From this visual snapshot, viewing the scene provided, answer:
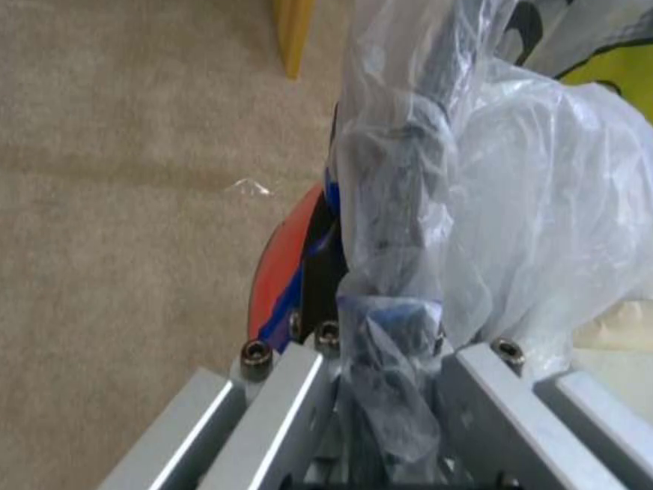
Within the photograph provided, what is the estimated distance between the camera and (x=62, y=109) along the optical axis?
23.92 inches

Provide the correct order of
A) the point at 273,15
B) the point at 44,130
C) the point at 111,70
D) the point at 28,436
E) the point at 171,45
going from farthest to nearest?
the point at 273,15 > the point at 171,45 > the point at 111,70 > the point at 44,130 > the point at 28,436

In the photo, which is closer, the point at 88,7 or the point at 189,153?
the point at 189,153

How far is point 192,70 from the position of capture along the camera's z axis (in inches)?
30.23

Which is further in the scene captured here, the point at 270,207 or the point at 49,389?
the point at 270,207

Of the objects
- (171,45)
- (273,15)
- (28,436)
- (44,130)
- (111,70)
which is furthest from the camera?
(273,15)

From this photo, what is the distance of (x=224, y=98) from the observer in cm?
76.0

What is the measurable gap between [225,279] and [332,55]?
2.036ft

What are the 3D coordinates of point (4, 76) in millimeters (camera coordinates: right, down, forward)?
(-541, -212, 598)

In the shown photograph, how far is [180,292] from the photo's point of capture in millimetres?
533

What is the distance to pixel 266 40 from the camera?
0.917 m

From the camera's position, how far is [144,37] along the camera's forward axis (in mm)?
763

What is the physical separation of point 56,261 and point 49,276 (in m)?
0.020

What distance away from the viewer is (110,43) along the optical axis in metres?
0.720

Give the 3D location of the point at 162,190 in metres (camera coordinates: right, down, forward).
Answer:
(-0.273, -0.068, 0.604)

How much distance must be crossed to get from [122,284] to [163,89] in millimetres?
342

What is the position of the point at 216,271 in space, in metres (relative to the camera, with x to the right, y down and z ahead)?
(-0.172, 0.031, 0.570)

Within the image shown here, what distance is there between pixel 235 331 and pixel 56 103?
0.434 m

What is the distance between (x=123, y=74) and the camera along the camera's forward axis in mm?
695

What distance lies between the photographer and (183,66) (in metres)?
0.763

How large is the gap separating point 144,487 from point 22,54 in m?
0.816

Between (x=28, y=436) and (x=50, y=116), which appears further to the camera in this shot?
(x=50, y=116)

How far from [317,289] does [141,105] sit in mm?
686
